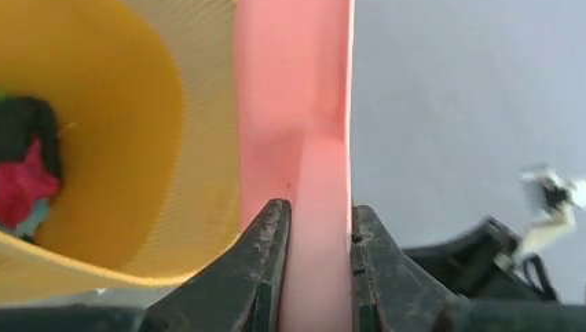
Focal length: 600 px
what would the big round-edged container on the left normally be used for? it's normally used for holding or storing things.
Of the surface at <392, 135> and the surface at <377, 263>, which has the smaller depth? surface at <377, 263>
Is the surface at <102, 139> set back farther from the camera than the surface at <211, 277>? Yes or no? yes
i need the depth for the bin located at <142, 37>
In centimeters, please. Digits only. 46.4
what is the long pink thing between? the two gripper fingers
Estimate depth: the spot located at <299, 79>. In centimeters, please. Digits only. 15.4
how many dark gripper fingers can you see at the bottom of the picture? there are two dark gripper fingers.
